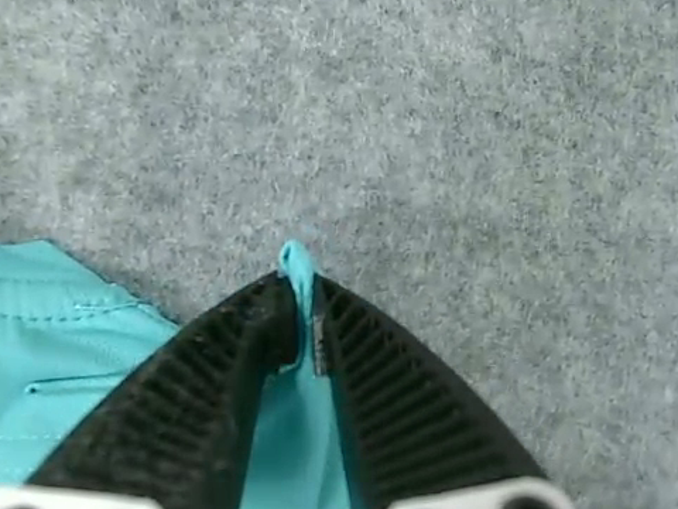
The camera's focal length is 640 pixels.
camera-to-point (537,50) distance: 189 mm.
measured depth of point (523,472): 86 mm.
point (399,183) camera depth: 178 mm.
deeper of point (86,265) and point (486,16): Point (486,16).
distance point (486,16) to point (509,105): 27 mm.
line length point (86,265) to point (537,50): 140 mm.
